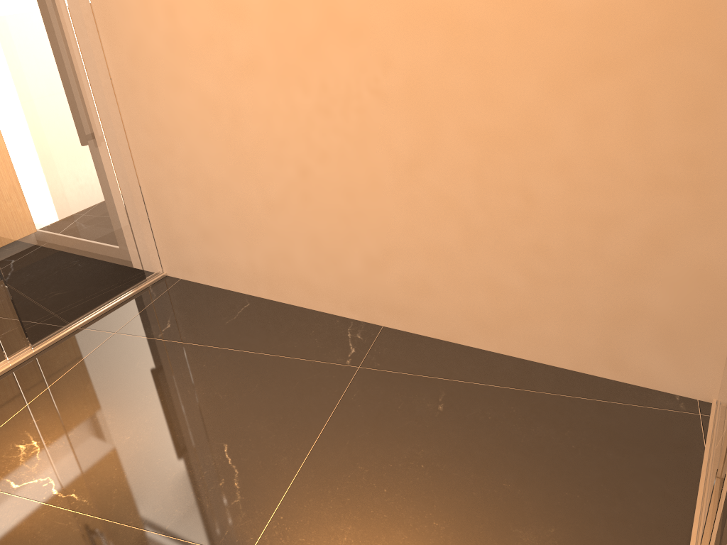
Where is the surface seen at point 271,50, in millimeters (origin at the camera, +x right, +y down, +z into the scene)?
(-387, -935, 2654)

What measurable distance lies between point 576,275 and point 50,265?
2456mm

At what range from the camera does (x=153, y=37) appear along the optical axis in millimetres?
2960

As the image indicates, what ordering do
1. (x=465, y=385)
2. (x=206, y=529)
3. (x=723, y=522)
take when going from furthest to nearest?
1. (x=465, y=385)
2. (x=206, y=529)
3. (x=723, y=522)

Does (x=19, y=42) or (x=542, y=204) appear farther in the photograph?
(x=19, y=42)

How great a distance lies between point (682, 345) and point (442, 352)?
957 millimetres

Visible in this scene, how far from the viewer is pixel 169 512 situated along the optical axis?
83.6 inches

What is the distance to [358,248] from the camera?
290 cm

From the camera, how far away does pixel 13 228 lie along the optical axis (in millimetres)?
2911

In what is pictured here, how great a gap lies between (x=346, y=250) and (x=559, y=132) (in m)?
1.14

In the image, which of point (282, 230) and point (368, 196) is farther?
point (282, 230)

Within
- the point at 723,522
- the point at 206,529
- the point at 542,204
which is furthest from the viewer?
the point at 542,204

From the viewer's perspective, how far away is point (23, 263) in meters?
2.98

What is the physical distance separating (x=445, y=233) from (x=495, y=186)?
0.31 m

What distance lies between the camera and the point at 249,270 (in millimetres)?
3350

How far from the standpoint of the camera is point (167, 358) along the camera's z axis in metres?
2.96

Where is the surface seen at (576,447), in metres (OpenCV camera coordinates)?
(0.75, 0.62, 2.21)

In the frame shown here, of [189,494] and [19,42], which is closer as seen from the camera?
[189,494]

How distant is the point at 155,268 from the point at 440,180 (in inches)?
76.6

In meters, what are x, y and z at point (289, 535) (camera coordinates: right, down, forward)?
(-0.23, 0.83, 1.99)

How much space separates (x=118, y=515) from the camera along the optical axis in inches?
84.0

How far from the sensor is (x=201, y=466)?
2302 millimetres

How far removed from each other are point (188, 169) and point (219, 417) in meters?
1.36
